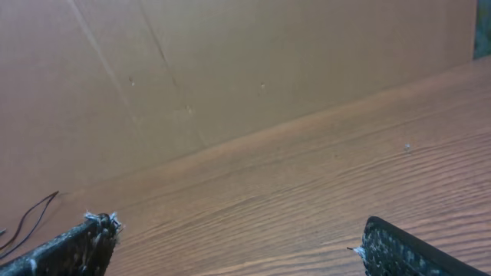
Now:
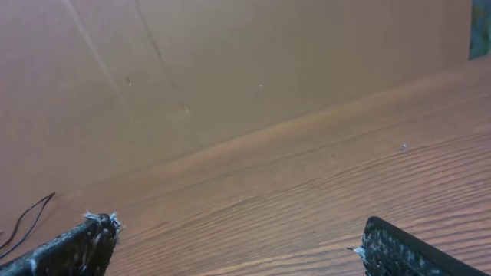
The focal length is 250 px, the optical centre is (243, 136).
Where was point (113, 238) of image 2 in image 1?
on the gripper
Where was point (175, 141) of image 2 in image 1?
[177, 140]
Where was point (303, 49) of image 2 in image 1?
[306, 48]
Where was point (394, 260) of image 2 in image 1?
on the gripper
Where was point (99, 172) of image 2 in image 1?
[102, 171]
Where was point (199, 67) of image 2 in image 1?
[202, 66]
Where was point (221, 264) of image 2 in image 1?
[223, 263]
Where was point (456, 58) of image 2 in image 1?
[460, 58]
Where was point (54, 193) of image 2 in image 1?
[57, 192]
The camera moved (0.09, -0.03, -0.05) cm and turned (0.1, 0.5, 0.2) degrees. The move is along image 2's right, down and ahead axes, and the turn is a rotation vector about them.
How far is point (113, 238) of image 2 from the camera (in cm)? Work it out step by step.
In image 1: it moves with the camera, so can't triangulate
Depth ~ 9.2 cm
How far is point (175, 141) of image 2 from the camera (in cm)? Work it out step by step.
In image 1: (177, 140)
Lens distortion: small
Without the rotation = (177, 140) rotated by (-0.1, -0.5, -0.2) degrees = (175, 141)
Parallax in x = 175 - 175 = 0 px, too small to triangulate
Depth ~ 65.5 cm
